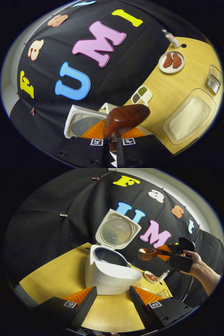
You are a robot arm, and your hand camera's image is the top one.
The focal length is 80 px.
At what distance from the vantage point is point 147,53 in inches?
21.71

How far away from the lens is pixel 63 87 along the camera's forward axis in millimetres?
547

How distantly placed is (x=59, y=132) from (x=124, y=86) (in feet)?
3.58

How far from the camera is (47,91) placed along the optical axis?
528 mm

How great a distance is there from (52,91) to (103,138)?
73.8 centimetres

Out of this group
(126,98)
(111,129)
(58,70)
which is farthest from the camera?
(126,98)

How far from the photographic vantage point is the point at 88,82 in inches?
22.29

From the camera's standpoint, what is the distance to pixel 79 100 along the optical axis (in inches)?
23.95

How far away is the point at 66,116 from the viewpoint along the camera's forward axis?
0.66 metres

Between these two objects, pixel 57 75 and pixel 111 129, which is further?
pixel 57 75

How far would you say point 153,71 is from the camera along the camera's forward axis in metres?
0.52

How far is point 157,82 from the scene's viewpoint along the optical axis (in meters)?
0.43

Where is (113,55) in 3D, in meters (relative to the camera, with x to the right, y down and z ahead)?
(0.015, -0.247, 0.525)

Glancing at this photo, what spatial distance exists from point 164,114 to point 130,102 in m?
0.32

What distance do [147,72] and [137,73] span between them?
0.11 m

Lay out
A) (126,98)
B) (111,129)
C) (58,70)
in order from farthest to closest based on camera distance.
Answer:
(126,98), (58,70), (111,129)

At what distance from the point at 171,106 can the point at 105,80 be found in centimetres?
49.8

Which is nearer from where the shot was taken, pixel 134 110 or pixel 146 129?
pixel 134 110

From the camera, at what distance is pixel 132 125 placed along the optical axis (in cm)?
5.8

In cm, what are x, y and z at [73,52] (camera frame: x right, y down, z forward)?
(-28.6, -26.9, 45.8)

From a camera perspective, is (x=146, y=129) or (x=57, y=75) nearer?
(x=146, y=129)

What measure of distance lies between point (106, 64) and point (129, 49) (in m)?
0.22

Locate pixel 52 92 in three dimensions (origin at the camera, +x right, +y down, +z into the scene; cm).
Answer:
(-57.9, 9.1, 54.6)
